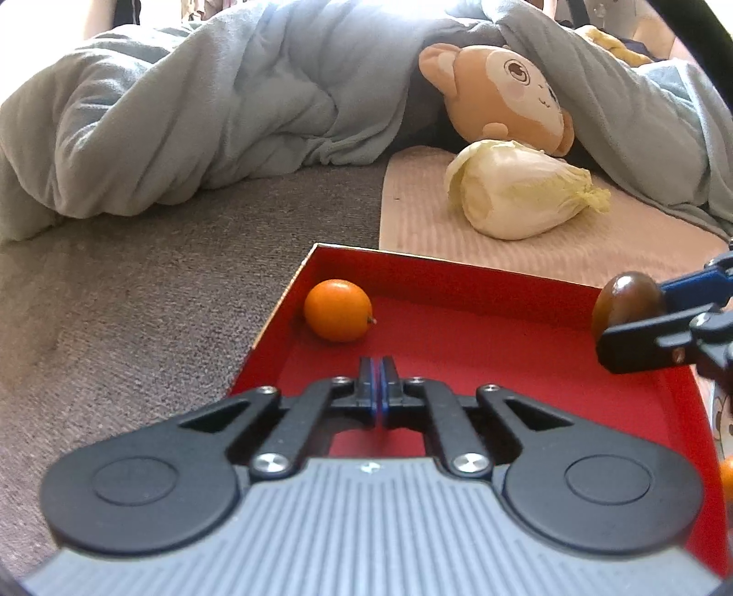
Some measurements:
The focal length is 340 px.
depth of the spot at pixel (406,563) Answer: It's about 1.3 inches away.
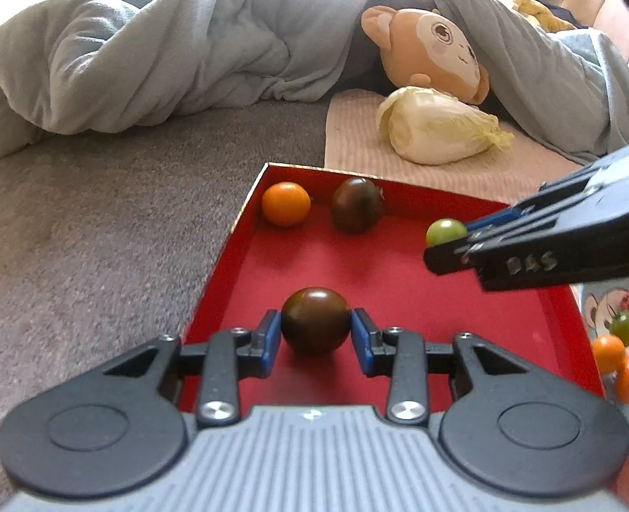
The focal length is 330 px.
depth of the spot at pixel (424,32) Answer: It's about 13.6 inches away.
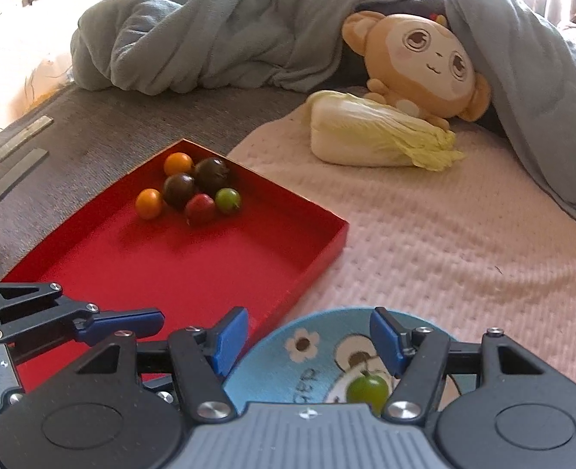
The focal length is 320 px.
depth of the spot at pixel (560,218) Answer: It's about 12.3 inches away.
